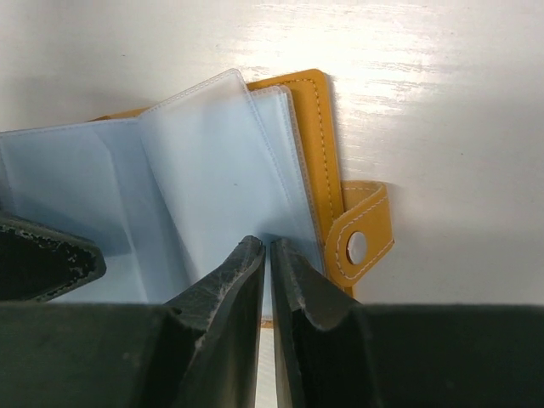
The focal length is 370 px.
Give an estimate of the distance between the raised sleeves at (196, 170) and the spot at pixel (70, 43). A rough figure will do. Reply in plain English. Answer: Measured point to point, the raised sleeves at (196, 170) and the spot at pixel (70, 43) are 9cm apart.
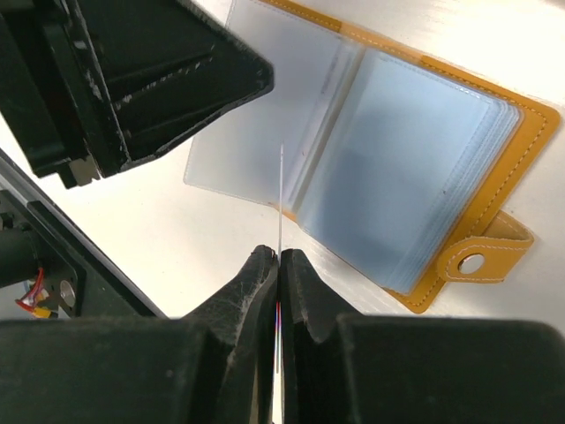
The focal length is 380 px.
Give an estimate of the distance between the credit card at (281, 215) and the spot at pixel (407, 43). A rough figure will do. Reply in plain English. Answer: Measured point to point, the credit card at (281, 215) and the spot at pixel (407, 43) are 11cm apart.
